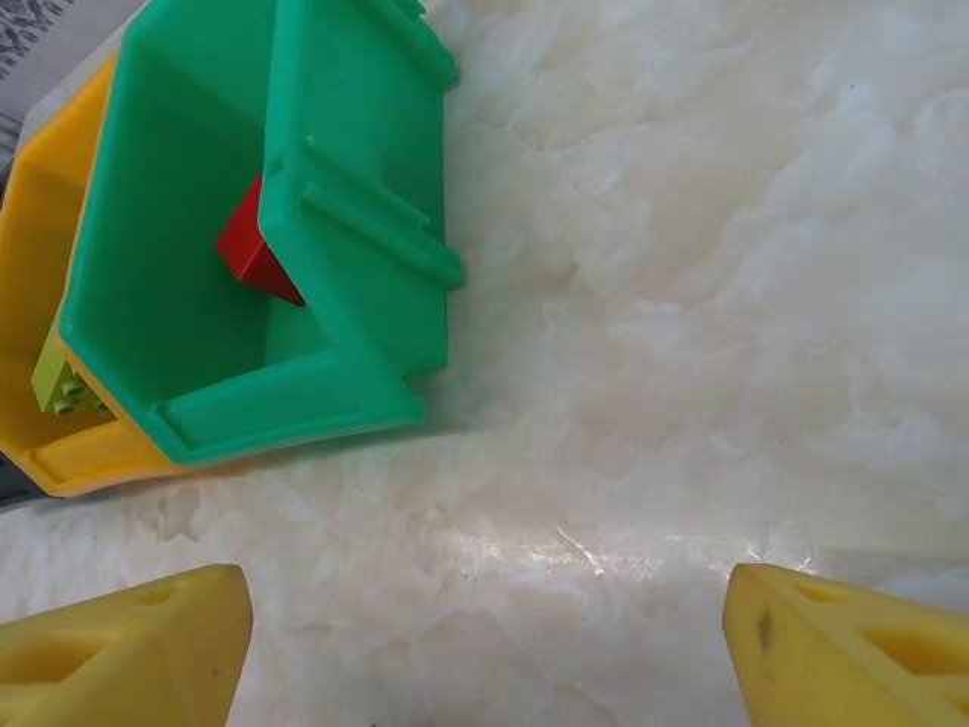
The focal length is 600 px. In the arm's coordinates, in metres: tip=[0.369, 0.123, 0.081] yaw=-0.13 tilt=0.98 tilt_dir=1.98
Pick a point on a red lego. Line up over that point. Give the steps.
Red lego: at (244, 249)
Spot straight below the gripper: (656, 589)
Offset right in the picture: about -0.139 m
Offset up in the picture: about 0.126 m
Picture right, in the arm's axes = (cos(yaw), sin(yaw)) = (cos(-0.13), sin(-0.13)) = (0.992, -0.130)
Picture up, in the arm's axes = (-sin(yaw), cos(yaw)) = (0.130, 0.992)
Move = offset right * picture right + offset up * picture up = -0.139 * (0.992, -0.130) + 0.126 * (0.130, 0.992) = (-0.122, 0.143) m
New position = tip + move = (0.369, 0.123) + (-0.122, 0.143) = (0.247, 0.266) m
Distance to move = sqrt((-0.122)^2 + 0.143^2) = 0.188 m
Already lined up (within 0.02 m)? 0.188 >= 0.02, so no
